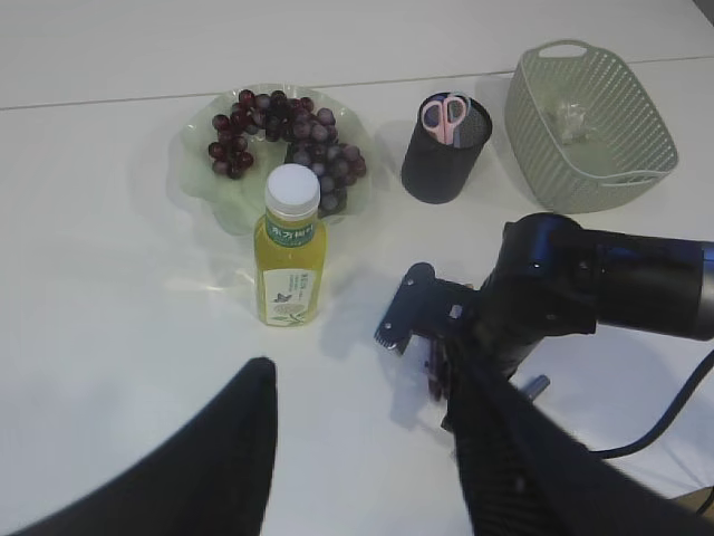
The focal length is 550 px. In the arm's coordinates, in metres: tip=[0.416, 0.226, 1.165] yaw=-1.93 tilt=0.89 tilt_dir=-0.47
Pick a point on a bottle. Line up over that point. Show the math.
Bottle: pixel (291, 251)
Going straight down, the gripper lands at: (292, 521)
Offset right in the picture ≈ -0.020 m
Offset up in the picture ≈ 0.183 m
Picture right, in the arm's axes = (cos(yaw), sin(yaw)) = (cos(-1.93), sin(-1.93)) = (-0.352, -0.936)
Picture up, in the arm's axes = (-sin(yaw), cos(yaw)) = (0.936, -0.352)
Move = offset right × picture right + offset up × picture up = -0.020 × (-0.352, -0.936) + 0.183 × (0.936, -0.352) = (0.178, -0.046) m
New position = tip + move = (0.416, 0.226) + (0.178, -0.046) = (0.594, 0.180) m
Distance to move = √(0.178² + (-0.046)²) = 0.184 m
Already lined up (within 0.02 m)? 0.184 ≥ 0.02, so no
